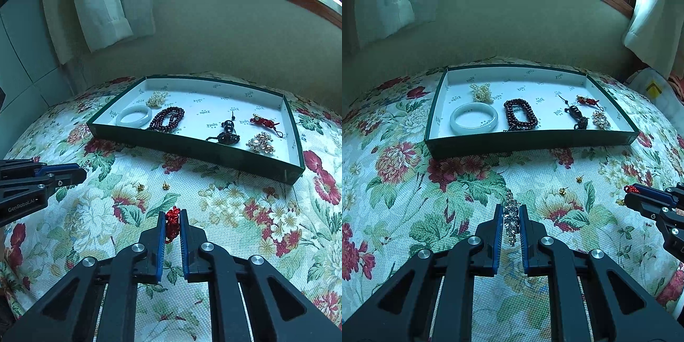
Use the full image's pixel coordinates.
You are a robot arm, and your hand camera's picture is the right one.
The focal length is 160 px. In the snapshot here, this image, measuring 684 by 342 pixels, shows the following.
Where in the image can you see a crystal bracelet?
[512,222]

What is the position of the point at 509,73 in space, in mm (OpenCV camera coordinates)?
(-6, -209, 303)

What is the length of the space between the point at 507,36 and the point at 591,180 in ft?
1.735

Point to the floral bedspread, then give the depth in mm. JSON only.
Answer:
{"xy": [393, 210], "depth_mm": 142}

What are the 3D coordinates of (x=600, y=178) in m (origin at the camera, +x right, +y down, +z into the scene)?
(0.119, 0.011, 0.197)

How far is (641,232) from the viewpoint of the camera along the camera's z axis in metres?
0.158

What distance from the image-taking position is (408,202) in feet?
0.495

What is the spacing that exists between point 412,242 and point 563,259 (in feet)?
0.470

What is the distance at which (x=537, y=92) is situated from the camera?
294mm

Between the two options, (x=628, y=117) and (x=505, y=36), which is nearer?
(x=628, y=117)

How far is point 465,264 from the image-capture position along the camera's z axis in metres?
0.062

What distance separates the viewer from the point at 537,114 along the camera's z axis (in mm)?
251

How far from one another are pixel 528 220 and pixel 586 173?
13.5cm

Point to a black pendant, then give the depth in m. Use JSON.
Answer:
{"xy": [576, 112], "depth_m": 0.249}

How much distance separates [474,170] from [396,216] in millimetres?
107

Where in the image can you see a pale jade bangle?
(473, 119)

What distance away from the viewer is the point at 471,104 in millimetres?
235

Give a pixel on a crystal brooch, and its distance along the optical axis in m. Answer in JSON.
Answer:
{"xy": [599, 119], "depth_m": 0.251}

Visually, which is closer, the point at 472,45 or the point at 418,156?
the point at 418,156

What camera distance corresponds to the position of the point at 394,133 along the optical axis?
0.203 m

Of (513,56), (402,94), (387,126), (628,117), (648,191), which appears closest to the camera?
(648,191)

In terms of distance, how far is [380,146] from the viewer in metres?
0.186

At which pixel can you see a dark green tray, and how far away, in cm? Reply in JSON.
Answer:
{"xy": [527, 146], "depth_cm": 20.0}
